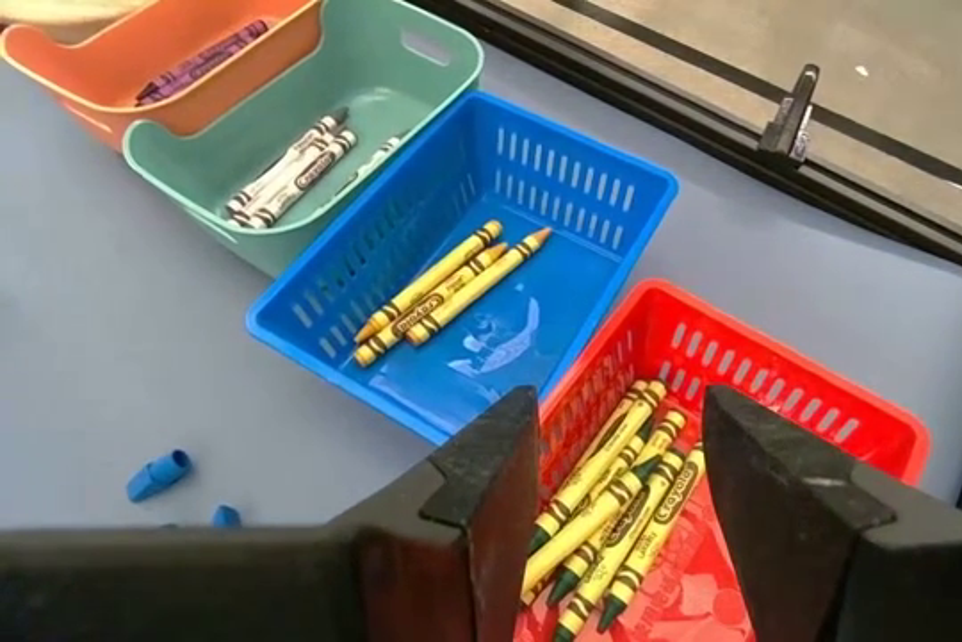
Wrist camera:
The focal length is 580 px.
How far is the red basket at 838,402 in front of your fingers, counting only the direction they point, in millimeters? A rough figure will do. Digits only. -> 86
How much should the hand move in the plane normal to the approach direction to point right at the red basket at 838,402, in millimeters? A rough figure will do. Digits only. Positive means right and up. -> +86, -44
